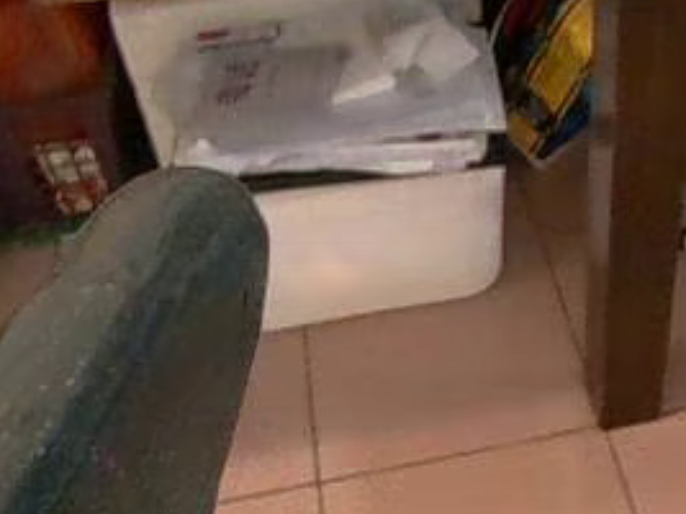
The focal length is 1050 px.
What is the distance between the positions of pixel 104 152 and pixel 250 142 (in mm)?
346

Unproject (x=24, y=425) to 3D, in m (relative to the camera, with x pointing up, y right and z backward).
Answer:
(-0.010, -0.019, -0.069)

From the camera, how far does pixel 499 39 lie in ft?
3.99

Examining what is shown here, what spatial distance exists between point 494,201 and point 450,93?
0.12 meters

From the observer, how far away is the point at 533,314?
44.72 inches

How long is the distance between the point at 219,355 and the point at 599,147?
75.3cm

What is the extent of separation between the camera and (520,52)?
3.859 feet

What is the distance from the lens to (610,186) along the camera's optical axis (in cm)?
79.9

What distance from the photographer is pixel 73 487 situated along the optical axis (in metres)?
0.07

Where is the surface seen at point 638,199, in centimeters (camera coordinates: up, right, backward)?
(4.6, 23.4, -80.4)

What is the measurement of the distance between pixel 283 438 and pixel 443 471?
166 millimetres

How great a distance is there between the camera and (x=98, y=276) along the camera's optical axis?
0.269ft

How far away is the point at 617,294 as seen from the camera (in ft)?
2.89

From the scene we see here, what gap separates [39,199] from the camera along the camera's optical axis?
4.350ft

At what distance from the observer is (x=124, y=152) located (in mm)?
1309

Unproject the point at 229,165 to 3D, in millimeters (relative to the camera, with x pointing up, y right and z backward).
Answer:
(86, -101, -998)
